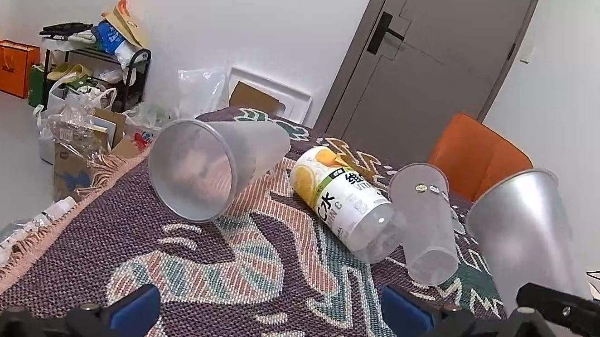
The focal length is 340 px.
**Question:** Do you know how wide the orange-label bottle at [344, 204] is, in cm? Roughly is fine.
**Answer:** 6cm

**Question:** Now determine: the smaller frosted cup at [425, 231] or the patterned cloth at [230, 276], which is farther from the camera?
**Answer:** The smaller frosted cup

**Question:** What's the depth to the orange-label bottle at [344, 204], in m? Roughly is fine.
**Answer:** 0.30m

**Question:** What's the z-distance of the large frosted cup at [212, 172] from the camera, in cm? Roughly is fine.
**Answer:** 25cm

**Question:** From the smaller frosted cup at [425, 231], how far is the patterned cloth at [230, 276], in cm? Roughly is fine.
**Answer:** 21cm

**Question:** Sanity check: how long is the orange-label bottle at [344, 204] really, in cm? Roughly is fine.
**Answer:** 13cm

